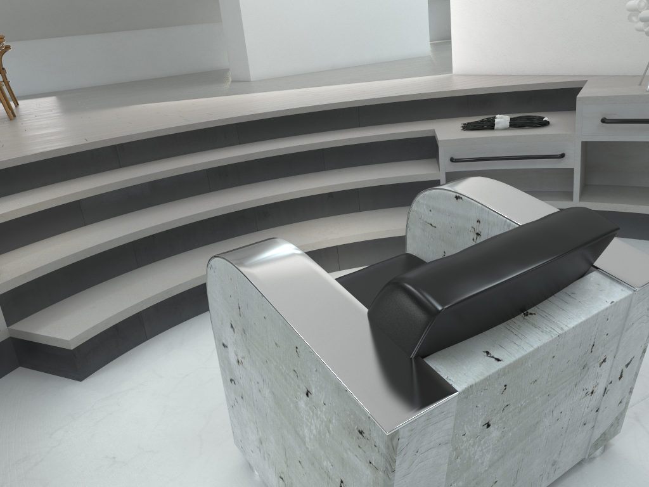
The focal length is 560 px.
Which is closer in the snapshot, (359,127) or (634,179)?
(634,179)

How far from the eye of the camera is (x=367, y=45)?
7.26m

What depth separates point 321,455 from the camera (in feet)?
3.50

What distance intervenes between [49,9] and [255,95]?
666 centimetres

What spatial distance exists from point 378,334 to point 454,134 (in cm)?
223

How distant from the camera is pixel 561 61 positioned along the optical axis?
11.8 ft

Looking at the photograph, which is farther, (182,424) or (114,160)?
(114,160)

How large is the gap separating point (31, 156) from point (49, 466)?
1.75 meters

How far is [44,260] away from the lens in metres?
2.33

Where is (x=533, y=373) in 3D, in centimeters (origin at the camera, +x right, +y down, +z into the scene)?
(39, 27, 105)

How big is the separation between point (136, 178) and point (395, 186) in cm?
136

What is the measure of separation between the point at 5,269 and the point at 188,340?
2.62 feet

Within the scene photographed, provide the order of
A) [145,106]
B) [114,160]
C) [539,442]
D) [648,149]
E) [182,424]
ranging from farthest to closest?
[145,106] → [114,160] → [648,149] → [182,424] → [539,442]

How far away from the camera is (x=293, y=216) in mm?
2987

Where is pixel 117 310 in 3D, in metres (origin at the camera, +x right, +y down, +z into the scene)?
(-0.81, 0.33, 2.20)

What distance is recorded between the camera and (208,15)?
36.0 feet

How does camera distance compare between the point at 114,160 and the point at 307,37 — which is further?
the point at 307,37

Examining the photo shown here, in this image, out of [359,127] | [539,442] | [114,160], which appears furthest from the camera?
[359,127]

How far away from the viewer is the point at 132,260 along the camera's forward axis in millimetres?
2587

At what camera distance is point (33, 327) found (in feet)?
7.00

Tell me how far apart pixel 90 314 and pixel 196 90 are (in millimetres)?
4393

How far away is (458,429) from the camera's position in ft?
3.16

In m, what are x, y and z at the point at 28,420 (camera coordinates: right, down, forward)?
(-0.99, 0.64, 1.87)
